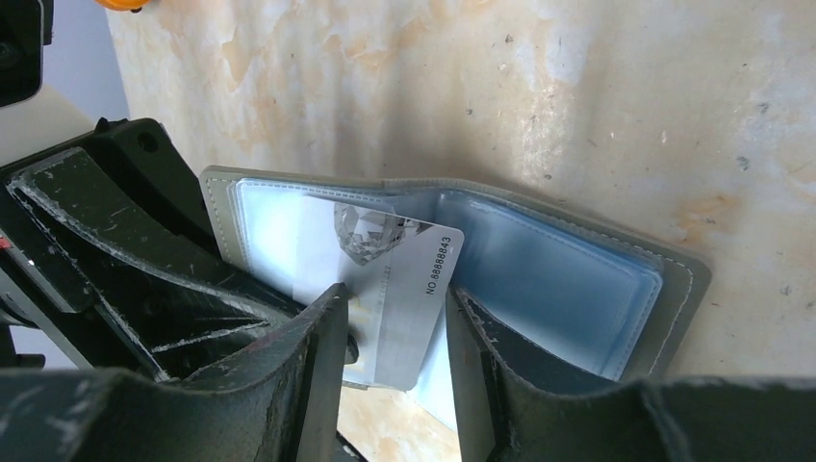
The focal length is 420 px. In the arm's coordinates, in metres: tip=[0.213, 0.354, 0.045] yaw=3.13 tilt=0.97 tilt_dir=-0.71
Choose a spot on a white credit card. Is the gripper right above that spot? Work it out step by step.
White credit card: pixel (364, 247)
Spot straight below the gripper: (397, 291)
Gap right in the picture ≈ -0.005 m
Gap up in the picture ≈ 0.017 m
Picture right, in the arm's axes = (cos(yaw), sin(yaw)) = (cos(3.13), sin(3.13)) = (-1.000, 0.012)
Picture up, in the arm's axes = (-sin(yaw), cos(yaw)) = (-0.012, -1.000)
Move = gap right · picture right + gap up · picture up = -0.005 · (-1.000, 0.012) + 0.017 · (-0.012, -1.000) = (0.005, -0.017) m
New position = tip + move = (0.213, 0.354) + (0.005, -0.017) = (0.218, 0.337) m
Distance to move = √(0.005² + (-0.017)²) = 0.018 m
Lined up (within 0.02 m)? 0.018 < 0.02, so yes
